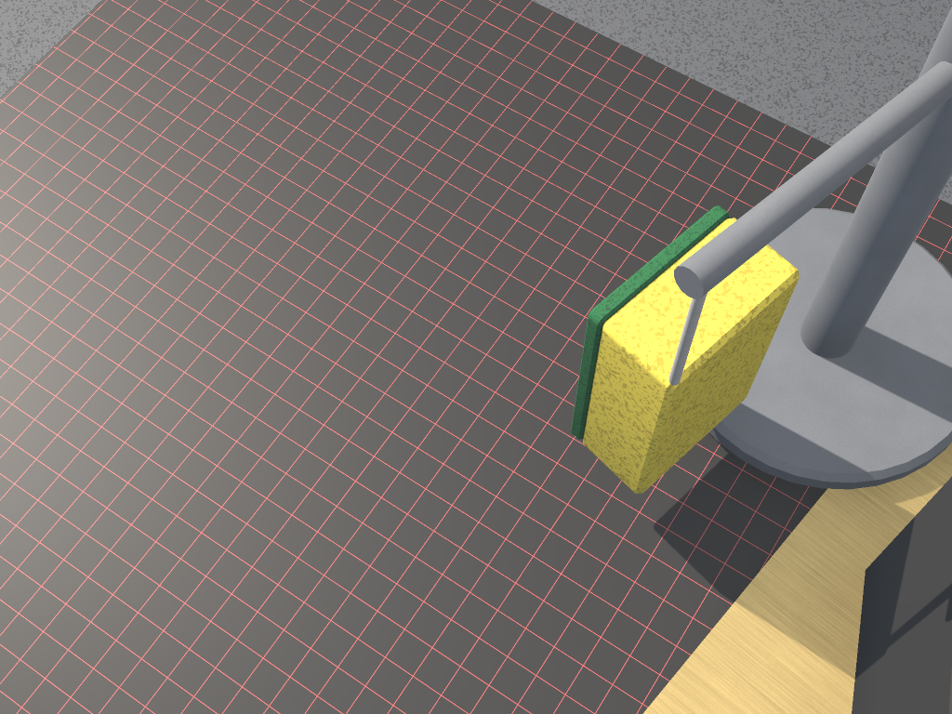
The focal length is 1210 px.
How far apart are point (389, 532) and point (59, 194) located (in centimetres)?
24.4

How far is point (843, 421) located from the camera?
52.2 cm

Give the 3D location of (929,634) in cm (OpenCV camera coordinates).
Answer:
(14.9, 9.1, 40.0)

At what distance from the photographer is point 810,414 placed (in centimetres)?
52.4

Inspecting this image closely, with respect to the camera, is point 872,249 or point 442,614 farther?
point 442,614

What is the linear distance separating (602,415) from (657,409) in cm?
4.5

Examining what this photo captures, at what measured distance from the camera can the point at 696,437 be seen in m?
0.48

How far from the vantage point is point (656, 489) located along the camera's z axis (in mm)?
526

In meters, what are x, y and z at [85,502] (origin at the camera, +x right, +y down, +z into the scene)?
(-0.170, 0.063, 0.527)

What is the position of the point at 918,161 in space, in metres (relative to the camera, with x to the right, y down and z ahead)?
(0.149, -0.066, 0.408)

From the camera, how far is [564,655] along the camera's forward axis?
494mm

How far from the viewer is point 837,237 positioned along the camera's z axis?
56.4 centimetres

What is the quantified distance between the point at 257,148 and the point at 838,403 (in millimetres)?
308

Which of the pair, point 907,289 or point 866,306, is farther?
point 907,289

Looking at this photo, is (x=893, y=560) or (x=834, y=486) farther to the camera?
(x=834, y=486)

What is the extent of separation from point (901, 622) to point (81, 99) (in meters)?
0.47

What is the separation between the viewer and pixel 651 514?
52.1cm

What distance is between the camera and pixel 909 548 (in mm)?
445

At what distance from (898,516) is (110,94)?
43.7cm

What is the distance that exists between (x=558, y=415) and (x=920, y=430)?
0.511 feet

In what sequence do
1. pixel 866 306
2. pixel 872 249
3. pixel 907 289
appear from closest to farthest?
pixel 872 249, pixel 866 306, pixel 907 289

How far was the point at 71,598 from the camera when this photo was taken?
50.8cm

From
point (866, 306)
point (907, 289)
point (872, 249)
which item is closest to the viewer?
point (872, 249)
